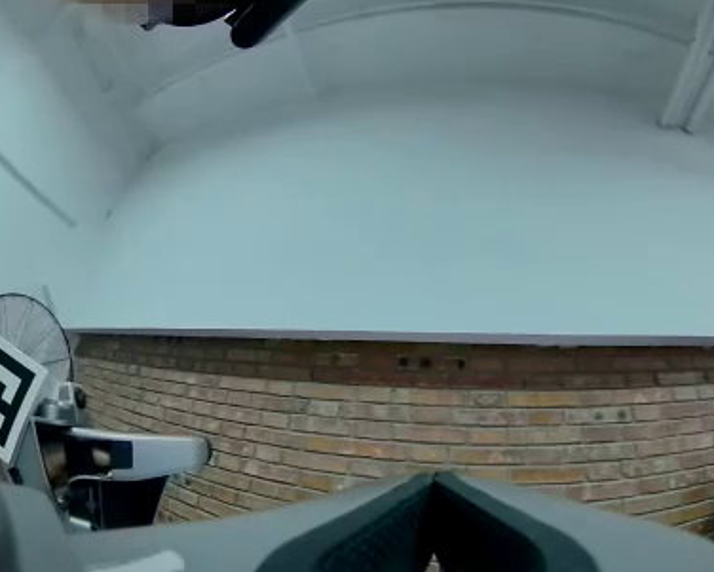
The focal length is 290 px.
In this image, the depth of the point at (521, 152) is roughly 1139 millimeters.
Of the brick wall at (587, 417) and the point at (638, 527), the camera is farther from the brick wall at (587, 417).
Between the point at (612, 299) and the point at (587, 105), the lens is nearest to the point at (612, 299).
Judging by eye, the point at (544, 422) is 689 millimeters from the camera.
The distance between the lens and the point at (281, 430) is 960 millimeters.
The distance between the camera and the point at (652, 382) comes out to 605 millimeters.
